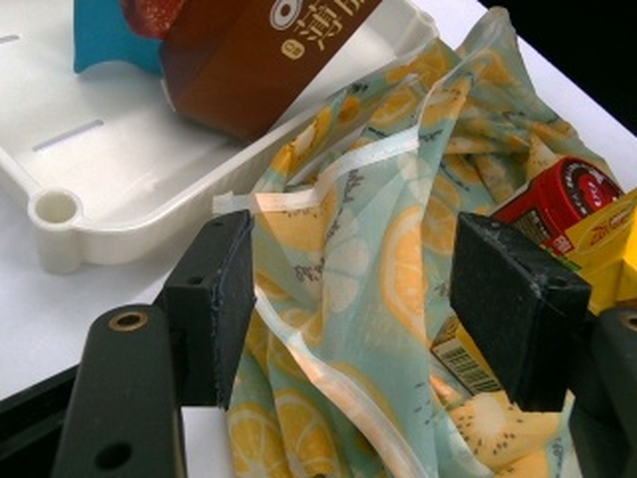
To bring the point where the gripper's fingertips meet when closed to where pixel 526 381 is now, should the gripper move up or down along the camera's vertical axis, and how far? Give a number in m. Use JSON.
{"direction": "down", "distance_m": 0.024}

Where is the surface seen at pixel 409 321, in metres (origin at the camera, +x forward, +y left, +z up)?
(0.126, -0.026, -0.024)

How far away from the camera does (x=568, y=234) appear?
218mm

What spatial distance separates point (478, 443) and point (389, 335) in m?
0.050

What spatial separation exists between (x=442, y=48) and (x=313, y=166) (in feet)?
0.401

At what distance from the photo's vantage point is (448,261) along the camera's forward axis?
0.886 ft

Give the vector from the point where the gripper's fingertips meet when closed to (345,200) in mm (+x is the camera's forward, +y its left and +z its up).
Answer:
(37, -1, 15)

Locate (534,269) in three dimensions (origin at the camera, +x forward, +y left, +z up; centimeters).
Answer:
(7.7, -3.8, -0.6)

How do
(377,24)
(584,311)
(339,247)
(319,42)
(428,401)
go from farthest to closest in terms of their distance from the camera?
(377,24)
(319,42)
(339,247)
(428,401)
(584,311)

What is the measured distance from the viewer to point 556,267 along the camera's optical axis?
3.09 inches

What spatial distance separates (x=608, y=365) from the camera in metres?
0.065

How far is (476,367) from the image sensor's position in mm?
214

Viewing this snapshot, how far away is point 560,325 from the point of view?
0.074 meters

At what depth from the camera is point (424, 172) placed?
0.536ft

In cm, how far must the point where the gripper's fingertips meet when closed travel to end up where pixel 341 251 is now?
3.1

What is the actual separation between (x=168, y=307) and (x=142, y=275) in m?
0.122

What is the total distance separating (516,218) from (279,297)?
0.159 meters

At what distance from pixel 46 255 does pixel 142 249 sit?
34mm

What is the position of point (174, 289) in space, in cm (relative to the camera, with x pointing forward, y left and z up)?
(7.2, 2.4, -0.9)

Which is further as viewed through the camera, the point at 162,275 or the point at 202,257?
the point at 162,275

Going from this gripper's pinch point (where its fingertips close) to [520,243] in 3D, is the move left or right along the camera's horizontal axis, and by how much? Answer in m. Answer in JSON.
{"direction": "right", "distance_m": 0.033}

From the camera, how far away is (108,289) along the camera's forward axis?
0.176 metres

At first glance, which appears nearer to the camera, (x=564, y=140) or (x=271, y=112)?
(x=271, y=112)

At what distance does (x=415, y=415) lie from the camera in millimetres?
115

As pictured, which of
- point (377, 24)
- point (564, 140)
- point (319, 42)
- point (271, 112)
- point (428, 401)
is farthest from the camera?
point (377, 24)

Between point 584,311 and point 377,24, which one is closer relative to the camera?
point 584,311

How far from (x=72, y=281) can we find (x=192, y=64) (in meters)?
0.107
